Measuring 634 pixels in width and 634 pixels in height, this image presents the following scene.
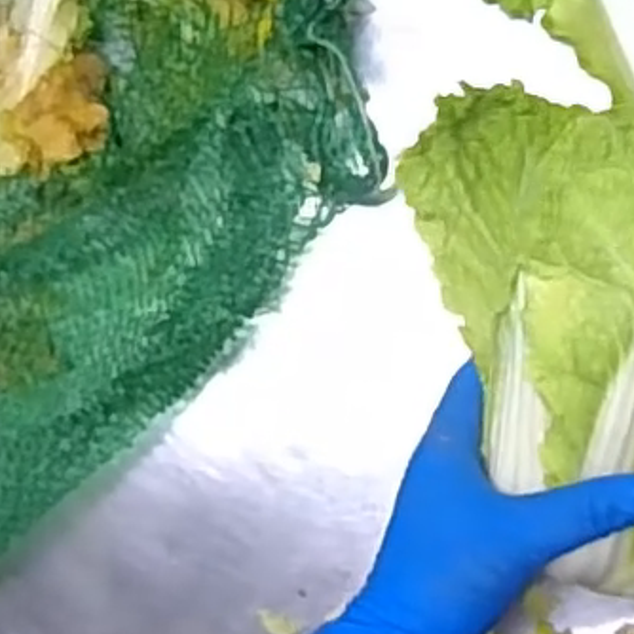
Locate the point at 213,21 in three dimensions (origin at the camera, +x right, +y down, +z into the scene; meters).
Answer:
(-0.058, -0.165, 0.603)

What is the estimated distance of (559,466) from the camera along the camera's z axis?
433mm

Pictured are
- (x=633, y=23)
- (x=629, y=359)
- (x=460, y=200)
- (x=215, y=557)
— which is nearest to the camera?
(x=629, y=359)

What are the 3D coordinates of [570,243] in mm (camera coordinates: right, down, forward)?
(101, -29, 424)

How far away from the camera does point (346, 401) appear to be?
85.7cm

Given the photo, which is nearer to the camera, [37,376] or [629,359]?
[629,359]

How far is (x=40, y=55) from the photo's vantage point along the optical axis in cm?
64.4

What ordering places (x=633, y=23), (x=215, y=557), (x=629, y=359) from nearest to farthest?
(x=629, y=359) → (x=633, y=23) → (x=215, y=557)

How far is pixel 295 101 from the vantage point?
575 millimetres

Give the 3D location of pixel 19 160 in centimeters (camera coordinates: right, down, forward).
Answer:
(-17.1, -9.1, 63.6)

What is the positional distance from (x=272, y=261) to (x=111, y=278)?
0.089 meters

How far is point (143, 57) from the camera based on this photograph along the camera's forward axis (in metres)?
0.579

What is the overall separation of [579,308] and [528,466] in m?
0.069

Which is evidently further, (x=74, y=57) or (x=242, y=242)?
(x=74, y=57)

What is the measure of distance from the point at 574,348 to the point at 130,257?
26.7 centimetres

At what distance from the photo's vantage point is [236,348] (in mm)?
632

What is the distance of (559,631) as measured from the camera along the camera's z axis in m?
0.589

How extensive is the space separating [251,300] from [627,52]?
0.245 metres

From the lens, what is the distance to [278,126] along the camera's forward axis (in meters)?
0.575

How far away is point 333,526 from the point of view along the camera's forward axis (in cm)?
63.0

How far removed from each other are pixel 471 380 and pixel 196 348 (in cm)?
17.0

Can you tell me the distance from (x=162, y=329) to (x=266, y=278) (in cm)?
6.3
